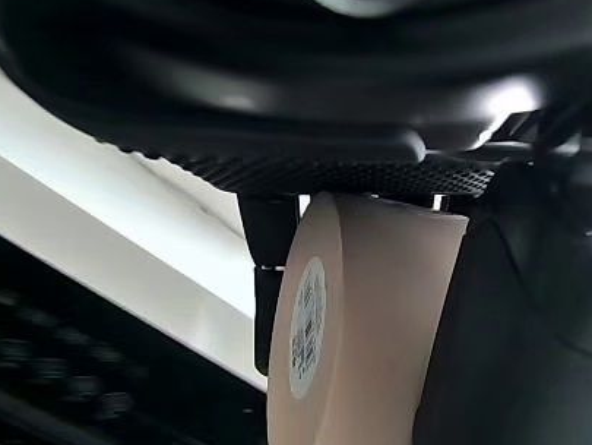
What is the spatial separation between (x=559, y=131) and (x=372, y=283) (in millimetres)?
43

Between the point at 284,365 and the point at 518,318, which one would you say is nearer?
the point at 518,318

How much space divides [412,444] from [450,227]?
0.046 metres

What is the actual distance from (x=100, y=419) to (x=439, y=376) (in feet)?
1.112

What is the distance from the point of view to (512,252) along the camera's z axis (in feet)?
0.184

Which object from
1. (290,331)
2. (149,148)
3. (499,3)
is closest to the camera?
(499,3)

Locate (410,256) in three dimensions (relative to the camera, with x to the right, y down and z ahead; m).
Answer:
(0.023, 0.007, 0.088)

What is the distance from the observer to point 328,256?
95 mm

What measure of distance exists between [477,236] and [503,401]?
0.080 feet

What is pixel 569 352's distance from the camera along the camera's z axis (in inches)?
1.97

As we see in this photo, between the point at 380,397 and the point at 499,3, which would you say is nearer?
the point at 499,3

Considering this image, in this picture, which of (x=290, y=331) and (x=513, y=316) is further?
(x=290, y=331)

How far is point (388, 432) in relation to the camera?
7.9cm

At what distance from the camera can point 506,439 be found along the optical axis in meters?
0.056

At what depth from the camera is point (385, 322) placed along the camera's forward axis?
81 mm

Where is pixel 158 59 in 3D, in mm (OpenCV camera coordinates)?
(-15, -19, 59)

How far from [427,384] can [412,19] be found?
0.056m

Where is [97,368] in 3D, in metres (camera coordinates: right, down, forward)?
(-0.138, 0.105, 0.336)

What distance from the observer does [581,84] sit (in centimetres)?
5.0

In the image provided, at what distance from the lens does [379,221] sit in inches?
3.70

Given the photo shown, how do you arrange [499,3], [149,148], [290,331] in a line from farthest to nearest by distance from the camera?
[290,331], [149,148], [499,3]

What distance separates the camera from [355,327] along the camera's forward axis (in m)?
0.080
